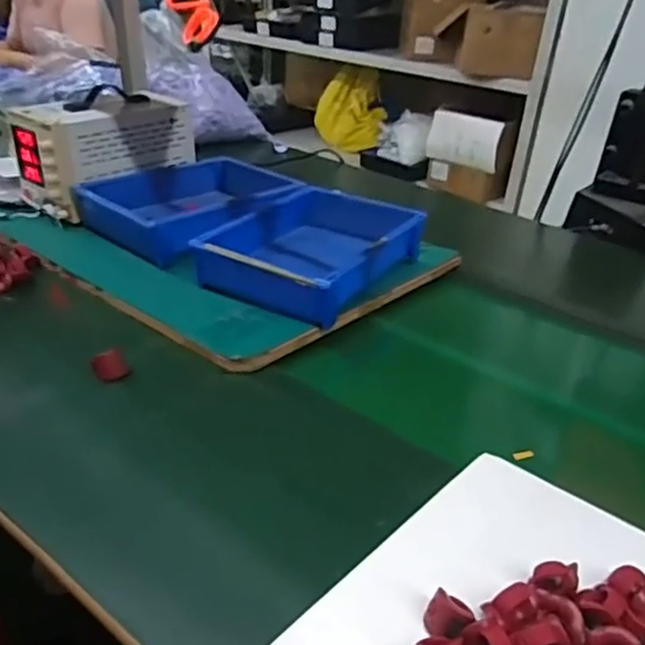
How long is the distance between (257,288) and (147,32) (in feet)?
3.330

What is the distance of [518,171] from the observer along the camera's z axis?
8.981 ft

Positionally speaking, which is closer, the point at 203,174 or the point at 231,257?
the point at 231,257

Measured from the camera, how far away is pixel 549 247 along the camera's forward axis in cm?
139.2

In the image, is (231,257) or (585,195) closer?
(231,257)

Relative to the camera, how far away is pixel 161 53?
160.3cm

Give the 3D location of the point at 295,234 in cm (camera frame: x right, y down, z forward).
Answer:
(-4.2, -12.9, 104.3)

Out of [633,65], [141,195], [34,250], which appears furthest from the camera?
[633,65]

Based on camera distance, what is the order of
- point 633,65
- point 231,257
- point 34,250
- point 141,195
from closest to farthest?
point 231,257
point 34,250
point 141,195
point 633,65

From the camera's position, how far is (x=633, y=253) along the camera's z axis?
48.94 inches

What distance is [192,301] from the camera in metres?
0.858

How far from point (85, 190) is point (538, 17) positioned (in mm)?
2213

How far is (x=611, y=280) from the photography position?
1.305 metres

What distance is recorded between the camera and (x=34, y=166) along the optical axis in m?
1.040

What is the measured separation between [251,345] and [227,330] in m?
0.050

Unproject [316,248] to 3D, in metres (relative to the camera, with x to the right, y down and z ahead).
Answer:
(-0.009, -0.109, 1.050)

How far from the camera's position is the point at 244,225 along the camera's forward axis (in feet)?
3.057

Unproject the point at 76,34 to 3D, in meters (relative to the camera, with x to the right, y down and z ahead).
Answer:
(-0.734, -0.836, 2.104)

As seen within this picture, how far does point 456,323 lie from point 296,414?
44.6 centimetres

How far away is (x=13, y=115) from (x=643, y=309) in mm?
1143

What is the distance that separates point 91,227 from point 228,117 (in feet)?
2.060

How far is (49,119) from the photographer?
3.269ft

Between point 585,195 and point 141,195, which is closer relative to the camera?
point 141,195
